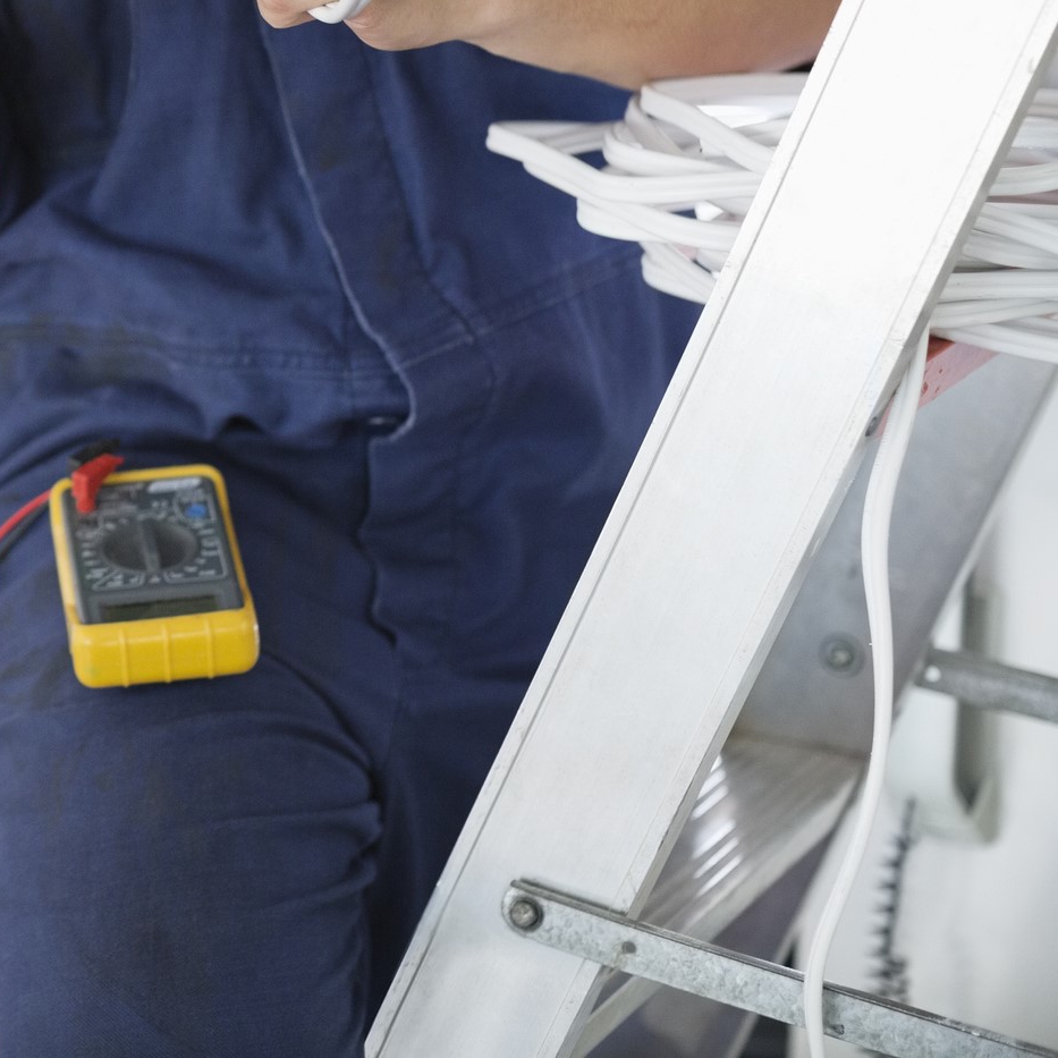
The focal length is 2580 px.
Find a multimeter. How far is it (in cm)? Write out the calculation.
Location: (152, 578)
Edges: (120, 472), (183, 678)
Span in pixels = √((183 - 120)² + (678 - 472)²) = 215 px
True span ≈ 9.2 cm
Depth = focal length × true span / span in pixels = 2580 × 9.2 / 215 = 110.4 cm
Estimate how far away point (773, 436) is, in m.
0.884
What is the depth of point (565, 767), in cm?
92.3
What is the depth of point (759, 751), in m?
1.229
